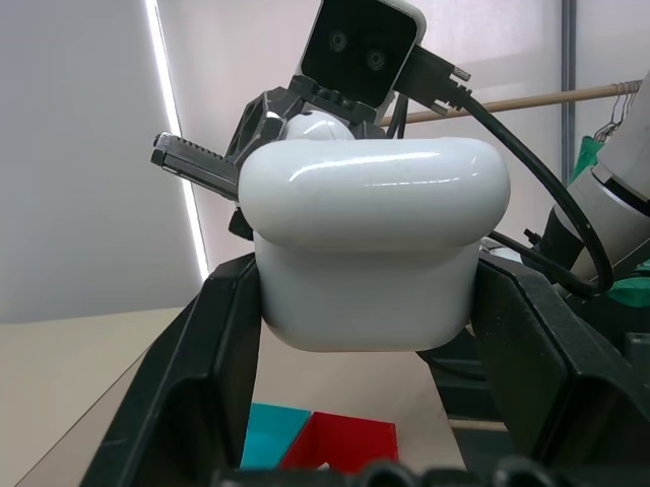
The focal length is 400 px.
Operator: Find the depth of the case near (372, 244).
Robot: ~3.0 inches
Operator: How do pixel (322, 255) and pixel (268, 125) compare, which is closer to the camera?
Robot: pixel (322, 255)
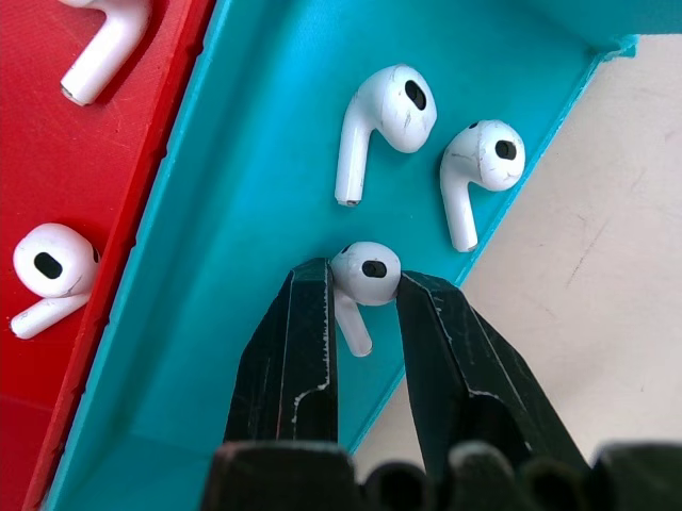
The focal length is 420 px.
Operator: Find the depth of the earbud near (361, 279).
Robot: ~3.7 inches
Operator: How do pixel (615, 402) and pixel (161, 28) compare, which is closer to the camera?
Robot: pixel (161, 28)
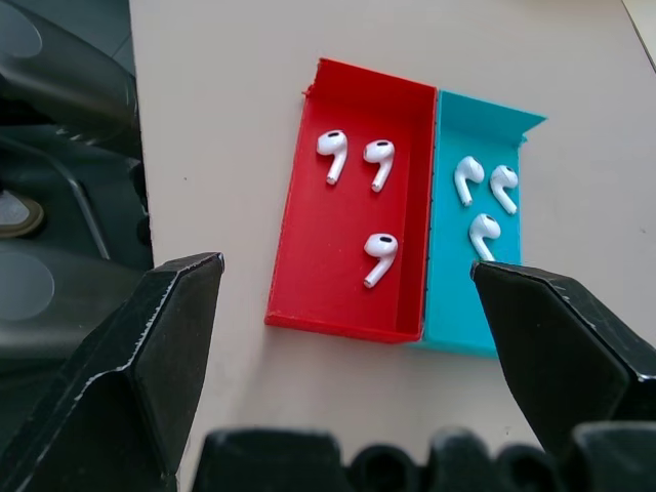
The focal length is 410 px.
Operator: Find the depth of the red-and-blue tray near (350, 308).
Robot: ~8.6 inches
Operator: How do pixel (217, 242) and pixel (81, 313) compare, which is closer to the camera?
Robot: pixel (217, 242)
